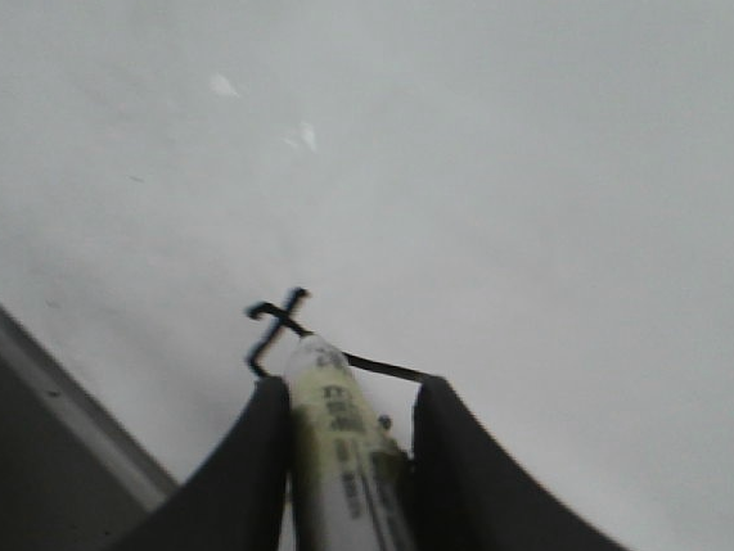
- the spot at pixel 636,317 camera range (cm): 19.0
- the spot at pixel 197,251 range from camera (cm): 24.9
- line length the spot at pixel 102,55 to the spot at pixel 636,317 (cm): 22.9
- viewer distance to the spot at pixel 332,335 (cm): 22.9
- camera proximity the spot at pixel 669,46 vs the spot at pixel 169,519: spot at pixel 169,519
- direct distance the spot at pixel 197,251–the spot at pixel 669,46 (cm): 17.8
